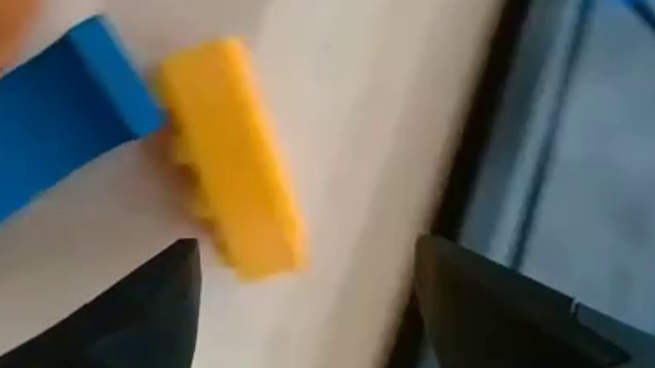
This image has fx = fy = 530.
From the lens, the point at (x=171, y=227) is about 162 mm away.
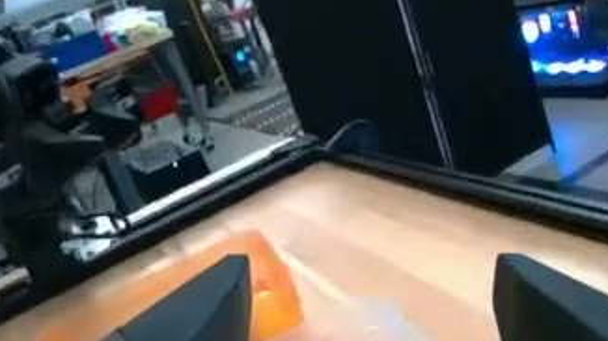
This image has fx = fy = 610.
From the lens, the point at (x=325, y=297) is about 487 mm away.
